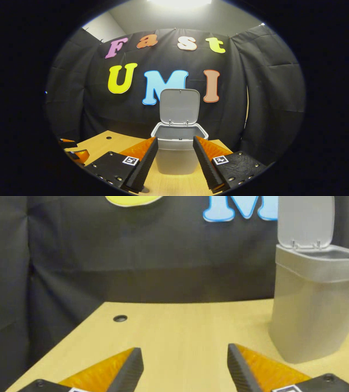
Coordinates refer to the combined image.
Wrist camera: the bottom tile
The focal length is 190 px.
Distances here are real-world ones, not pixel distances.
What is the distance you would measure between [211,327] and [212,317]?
5.3 centimetres

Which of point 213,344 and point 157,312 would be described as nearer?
point 213,344

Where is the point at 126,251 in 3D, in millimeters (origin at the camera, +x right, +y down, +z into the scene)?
(-142, -140, 520)

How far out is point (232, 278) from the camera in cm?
52.3

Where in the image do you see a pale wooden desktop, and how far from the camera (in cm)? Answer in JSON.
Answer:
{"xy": [182, 343], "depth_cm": 39.2}

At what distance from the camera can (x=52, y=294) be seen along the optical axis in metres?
0.656

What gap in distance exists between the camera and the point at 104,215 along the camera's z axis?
479 mm

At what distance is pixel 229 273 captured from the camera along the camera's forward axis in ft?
1.697

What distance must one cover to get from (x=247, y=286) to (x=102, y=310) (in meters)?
0.457

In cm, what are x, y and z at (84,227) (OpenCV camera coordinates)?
(-29.0, -22.8, 50.3)

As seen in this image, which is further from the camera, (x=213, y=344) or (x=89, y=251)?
(x=89, y=251)

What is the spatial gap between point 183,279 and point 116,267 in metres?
0.214

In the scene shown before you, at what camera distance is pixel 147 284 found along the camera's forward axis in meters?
0.563

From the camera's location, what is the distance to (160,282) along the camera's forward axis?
55.4 cm

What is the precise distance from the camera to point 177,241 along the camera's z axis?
1.606 feet

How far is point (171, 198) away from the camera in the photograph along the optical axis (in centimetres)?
43.7

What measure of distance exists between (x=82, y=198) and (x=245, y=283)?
0.597m

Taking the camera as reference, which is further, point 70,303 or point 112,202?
point 70,303
